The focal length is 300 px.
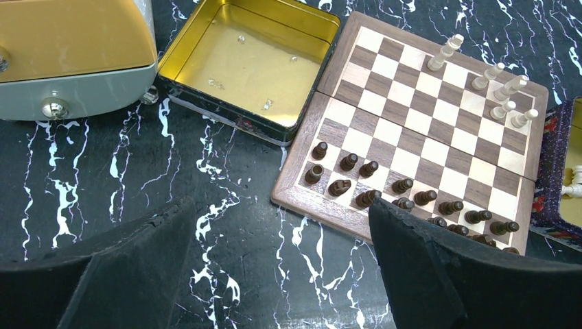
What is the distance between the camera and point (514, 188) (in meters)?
0.349

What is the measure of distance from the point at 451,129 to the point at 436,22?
0.191 m

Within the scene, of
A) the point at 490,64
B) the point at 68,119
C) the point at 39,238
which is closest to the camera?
the point at 39,238

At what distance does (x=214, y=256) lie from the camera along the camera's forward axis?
0.324 metres

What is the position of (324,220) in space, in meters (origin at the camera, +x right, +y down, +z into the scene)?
(0.043, 0.058, 0.324)

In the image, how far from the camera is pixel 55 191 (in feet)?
1.076

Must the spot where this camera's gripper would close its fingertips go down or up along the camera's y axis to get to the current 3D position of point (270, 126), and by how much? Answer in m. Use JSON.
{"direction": "up", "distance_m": 0.062}

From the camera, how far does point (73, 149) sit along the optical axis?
343 millimetres

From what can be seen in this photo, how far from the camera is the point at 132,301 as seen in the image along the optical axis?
3.47 inches

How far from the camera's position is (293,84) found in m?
0.388

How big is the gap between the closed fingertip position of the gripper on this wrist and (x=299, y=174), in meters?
0.184

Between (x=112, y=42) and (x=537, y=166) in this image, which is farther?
(x=537, y=166)

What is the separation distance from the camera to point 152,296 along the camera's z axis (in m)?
0.101

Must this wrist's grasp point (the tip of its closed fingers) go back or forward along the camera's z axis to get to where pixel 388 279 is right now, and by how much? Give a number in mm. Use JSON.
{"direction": "back", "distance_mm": 28}

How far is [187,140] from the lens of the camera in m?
0.358

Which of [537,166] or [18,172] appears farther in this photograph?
[537,166]

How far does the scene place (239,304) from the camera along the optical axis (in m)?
0.312

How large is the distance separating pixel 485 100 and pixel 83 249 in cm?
45.1

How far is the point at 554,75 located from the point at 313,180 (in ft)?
1.360

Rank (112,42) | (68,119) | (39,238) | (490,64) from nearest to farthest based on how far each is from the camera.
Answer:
(112,42), (39,238), (68,119), (490,64)

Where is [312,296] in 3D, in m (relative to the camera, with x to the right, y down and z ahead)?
(0.029, 0.140, 0.320)

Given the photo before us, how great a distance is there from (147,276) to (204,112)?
29.0cm

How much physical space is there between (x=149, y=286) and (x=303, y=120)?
0.278 metres

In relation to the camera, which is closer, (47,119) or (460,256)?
(460,256)

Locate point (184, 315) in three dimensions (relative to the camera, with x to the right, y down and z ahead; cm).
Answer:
(-10.4, 15.4, 30.5)

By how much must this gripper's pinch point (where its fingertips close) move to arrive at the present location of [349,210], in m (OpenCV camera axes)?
(0.073, 0.030, 0.176)
